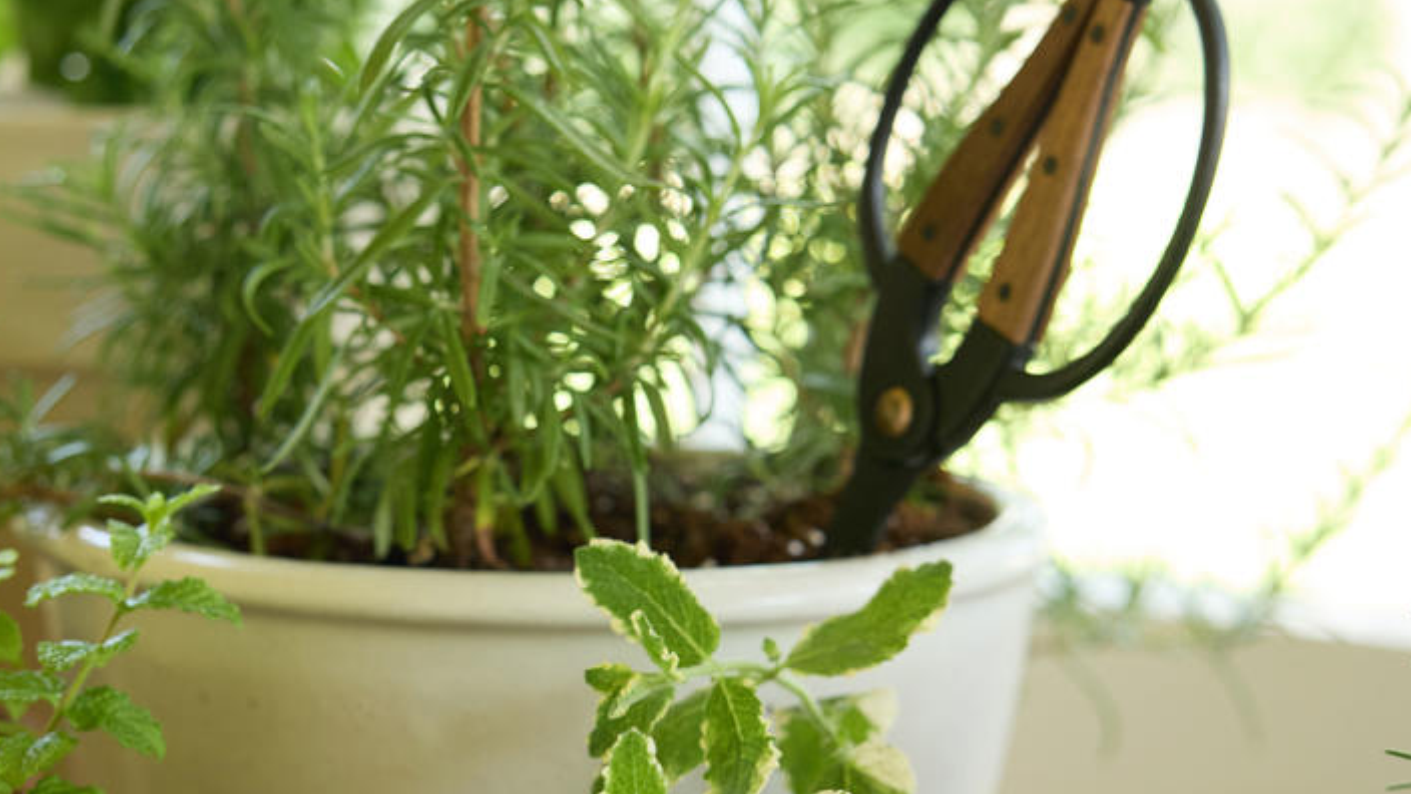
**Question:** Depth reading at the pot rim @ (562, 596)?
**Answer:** 83.7 cm

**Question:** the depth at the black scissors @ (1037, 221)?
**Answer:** 81.7 cm

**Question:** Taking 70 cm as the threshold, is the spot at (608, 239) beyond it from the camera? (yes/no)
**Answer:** yes

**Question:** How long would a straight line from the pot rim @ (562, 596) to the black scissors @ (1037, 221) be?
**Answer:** 13.3 cm

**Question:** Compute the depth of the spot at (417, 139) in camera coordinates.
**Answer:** 84.4 cm

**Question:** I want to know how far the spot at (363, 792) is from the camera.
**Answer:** 85.7 cm

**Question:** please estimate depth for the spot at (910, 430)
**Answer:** 85.5 cm

